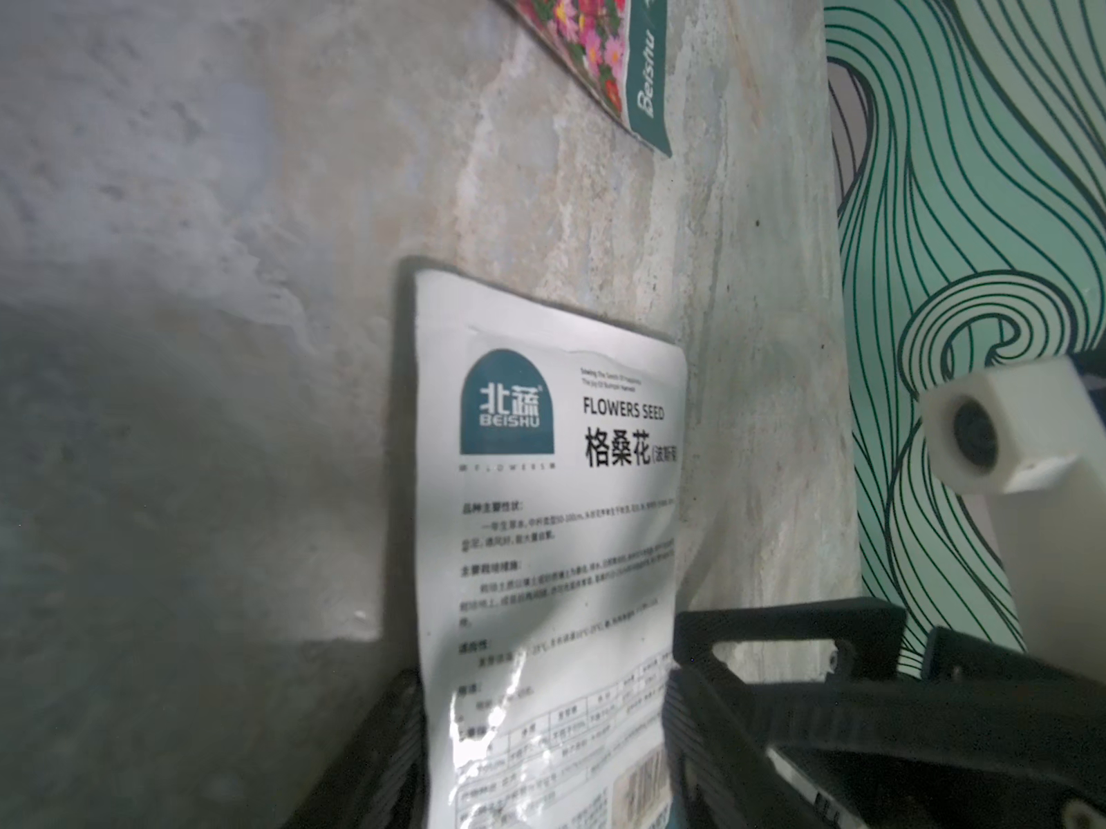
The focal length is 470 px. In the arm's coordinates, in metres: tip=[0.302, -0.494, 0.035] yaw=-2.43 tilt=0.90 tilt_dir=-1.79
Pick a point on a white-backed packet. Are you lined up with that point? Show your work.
White-backed packet: pixel (558, 539)
Where the gripper would land, going straight down: (492, 658)
Gap right in the image ≈ 0.021 m
Gap up in the image ≈ 0.023 m
Image right, in the arm's axes = (cos(yaw), sin(yaw)) = (cos(-2.43), sin(-2.43)) = (-0.757, -0.653)
Image up, in the arm's axes = (-sin(yaw), cos(yaw)) = (0.653, -0.757)
Move = gap right × image right + gap up × image up = 0.021 × (-0.757, -0.653) + 0.023 × (0.653, -0.757) = (-0.001, -0.031) m
Goal = tip + move = (0.302, -0.494) + (-0.001, -0.031) = (0.301, -0.525) m
Length of the move = √((-0.001)² + (-0.031)²) = 0.031 m
Lined up (within 0.02 m)? 0.031 ≥ 0.02, so no
